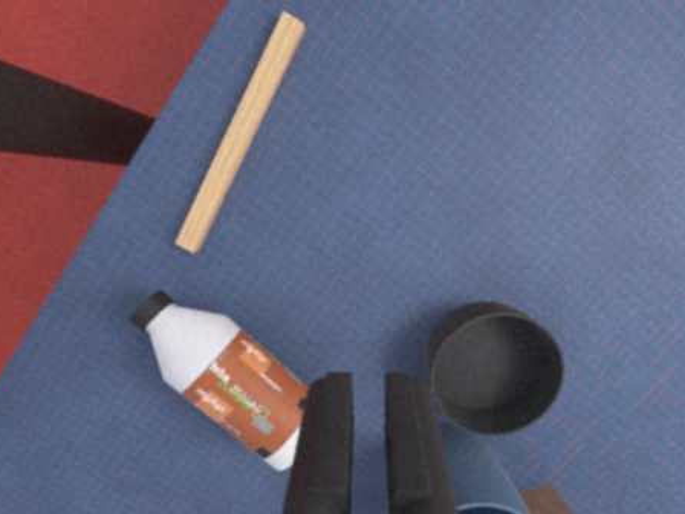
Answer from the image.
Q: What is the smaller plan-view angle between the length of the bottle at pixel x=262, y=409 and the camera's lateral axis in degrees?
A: Roughly 44 degrees.
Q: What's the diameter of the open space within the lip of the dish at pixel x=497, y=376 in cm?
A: Roughly 9.9 cm.
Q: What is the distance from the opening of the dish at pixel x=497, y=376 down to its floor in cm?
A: Roughly 3.3 cm.
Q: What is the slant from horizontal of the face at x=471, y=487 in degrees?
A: Roughly 89 degrees.
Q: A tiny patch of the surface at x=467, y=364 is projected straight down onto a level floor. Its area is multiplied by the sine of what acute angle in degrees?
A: Roughly 90 degrees.
